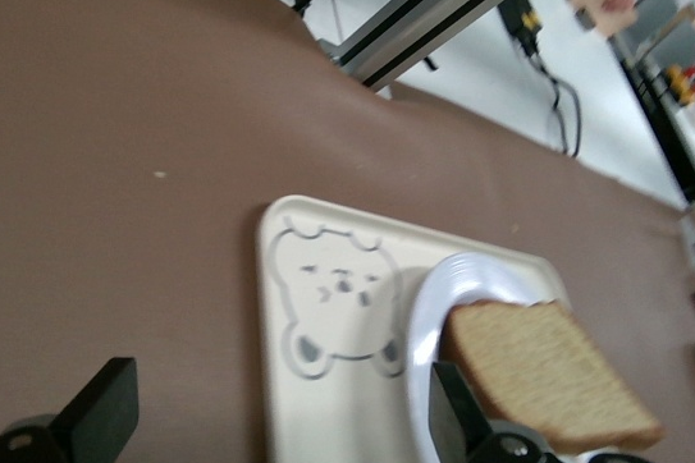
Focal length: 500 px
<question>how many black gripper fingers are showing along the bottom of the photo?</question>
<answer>two fingers</answer>
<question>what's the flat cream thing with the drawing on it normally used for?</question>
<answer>carrying or serving food</answer>
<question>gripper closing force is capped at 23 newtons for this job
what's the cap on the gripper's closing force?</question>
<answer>the closing force is capped at 23 newtons.</answer>
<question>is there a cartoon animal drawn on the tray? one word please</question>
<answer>yes</answer>
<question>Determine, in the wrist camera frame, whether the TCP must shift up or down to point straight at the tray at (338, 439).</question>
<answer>down</answer>
